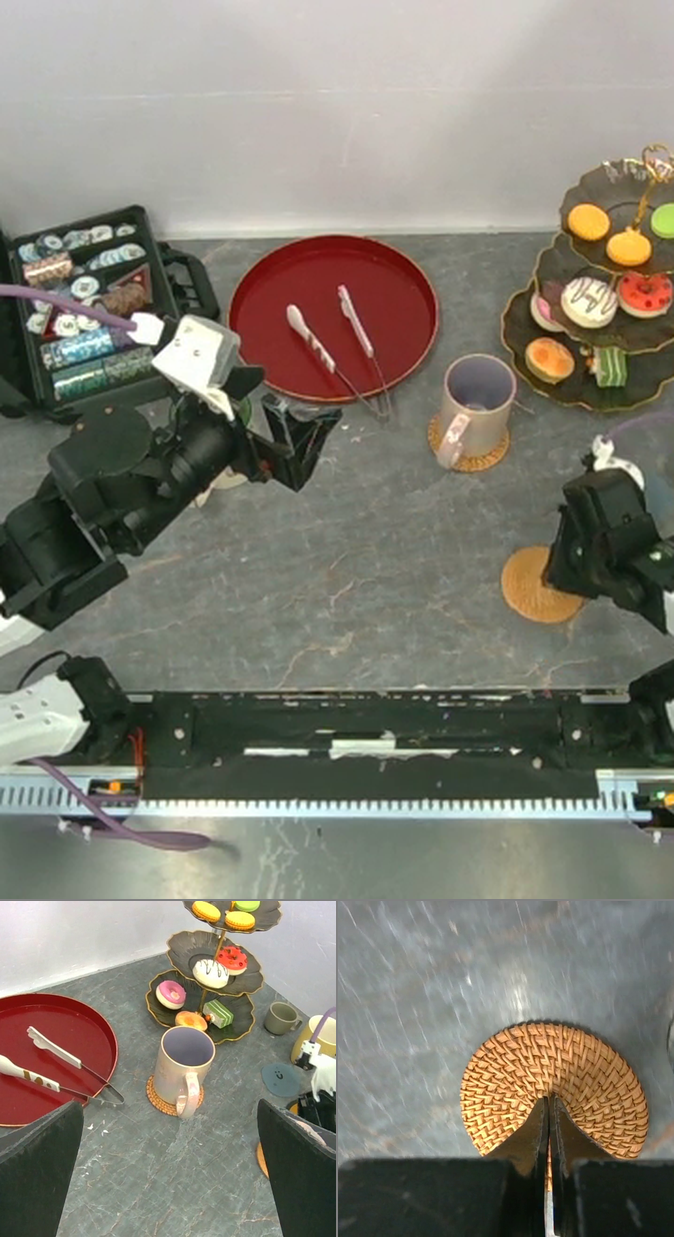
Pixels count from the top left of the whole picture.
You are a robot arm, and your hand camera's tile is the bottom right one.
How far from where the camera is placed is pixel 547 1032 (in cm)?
14.2

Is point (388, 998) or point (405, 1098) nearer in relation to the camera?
point (388, 998)

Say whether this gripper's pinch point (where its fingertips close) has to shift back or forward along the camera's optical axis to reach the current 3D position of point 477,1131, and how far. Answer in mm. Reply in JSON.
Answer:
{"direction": "forward", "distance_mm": 23}

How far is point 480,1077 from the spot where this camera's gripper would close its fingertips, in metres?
0.040

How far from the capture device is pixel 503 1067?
0.511 feet

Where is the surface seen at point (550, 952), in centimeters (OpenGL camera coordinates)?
(2.0, 5.1, -13.0)

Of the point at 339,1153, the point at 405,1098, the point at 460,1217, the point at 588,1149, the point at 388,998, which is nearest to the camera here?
the point at 460,1217

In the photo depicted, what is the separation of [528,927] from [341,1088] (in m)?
0.160

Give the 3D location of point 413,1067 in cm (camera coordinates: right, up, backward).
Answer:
(-5.2, 0.1, -18.4)

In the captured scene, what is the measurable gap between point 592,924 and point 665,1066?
7.0cm

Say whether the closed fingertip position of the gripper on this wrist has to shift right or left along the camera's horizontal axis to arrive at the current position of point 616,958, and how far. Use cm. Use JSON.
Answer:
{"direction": "right", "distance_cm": 2.4}

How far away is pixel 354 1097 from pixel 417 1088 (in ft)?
0.167

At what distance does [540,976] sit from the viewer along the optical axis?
13.6 centimetres

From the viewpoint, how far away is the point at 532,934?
0.131m

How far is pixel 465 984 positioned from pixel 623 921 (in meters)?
0.078

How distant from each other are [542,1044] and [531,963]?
3.7cm

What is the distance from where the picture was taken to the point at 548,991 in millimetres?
137

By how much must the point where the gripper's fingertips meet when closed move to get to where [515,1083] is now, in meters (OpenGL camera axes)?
(-0.017, 0.010, -0.008)

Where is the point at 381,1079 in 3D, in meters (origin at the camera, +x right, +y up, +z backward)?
(-0.074, -0.007, -0.197)

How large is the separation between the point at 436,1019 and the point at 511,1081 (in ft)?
0.170

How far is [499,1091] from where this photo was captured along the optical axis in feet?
0.525

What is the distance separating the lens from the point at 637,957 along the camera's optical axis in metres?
0.117

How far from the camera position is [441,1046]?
0.171 meters

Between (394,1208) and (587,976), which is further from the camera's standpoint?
(587,976)

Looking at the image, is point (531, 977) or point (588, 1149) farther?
point (531, 977)

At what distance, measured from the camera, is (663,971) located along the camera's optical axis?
0.115 meters

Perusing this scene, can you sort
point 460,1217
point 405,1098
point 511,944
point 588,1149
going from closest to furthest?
1. point 460,1217
2. point 588,1149
3. point 511,944
4. point 405,1098
